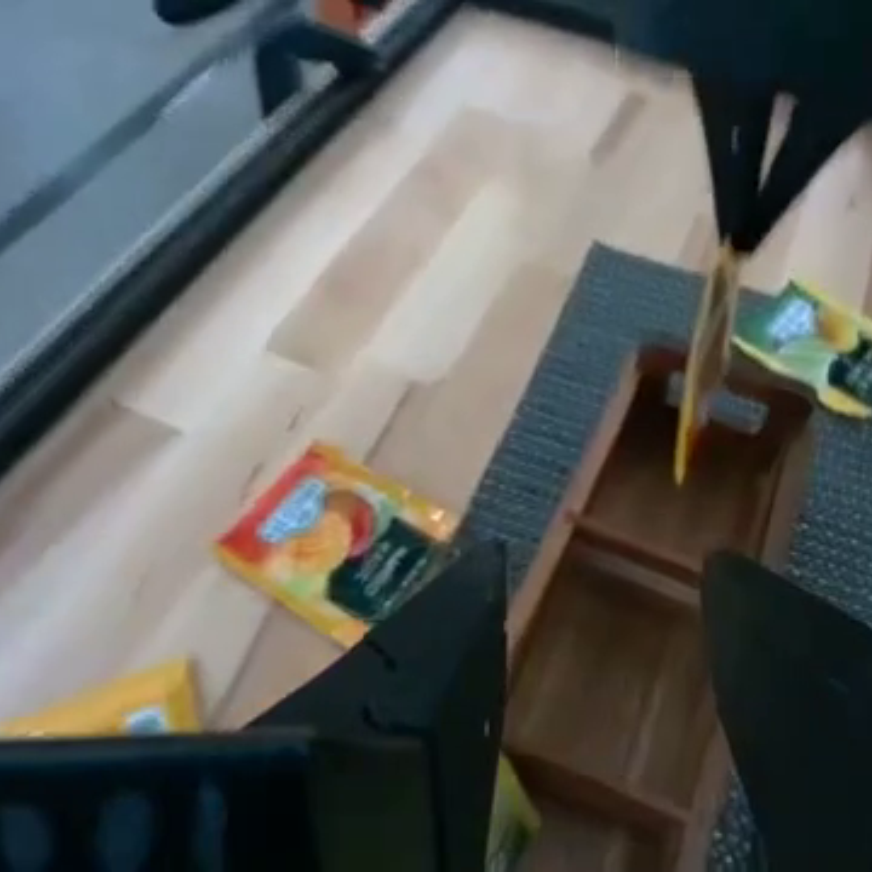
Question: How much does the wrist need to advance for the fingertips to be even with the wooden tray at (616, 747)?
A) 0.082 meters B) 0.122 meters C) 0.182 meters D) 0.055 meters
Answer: B

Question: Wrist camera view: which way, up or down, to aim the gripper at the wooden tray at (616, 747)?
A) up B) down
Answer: B

